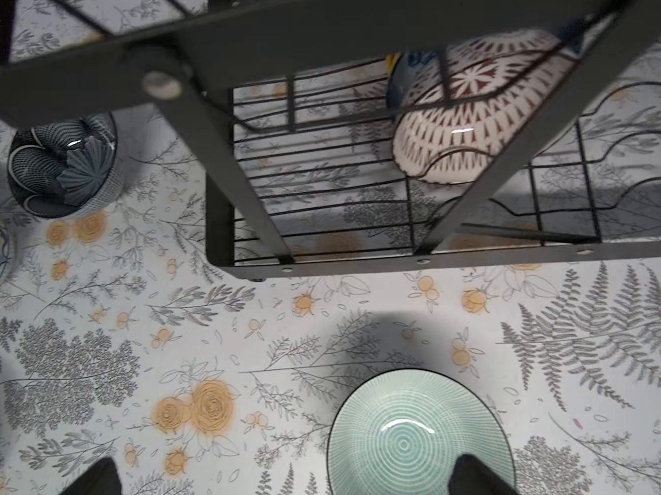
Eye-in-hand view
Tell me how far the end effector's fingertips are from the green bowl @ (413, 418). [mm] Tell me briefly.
My estimate: 202 millimetres.

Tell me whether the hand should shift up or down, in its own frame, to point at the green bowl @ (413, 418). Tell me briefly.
You'd move down.

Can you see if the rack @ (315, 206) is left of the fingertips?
no

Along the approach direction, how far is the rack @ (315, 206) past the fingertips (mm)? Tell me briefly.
Looks like 244 millimetres.

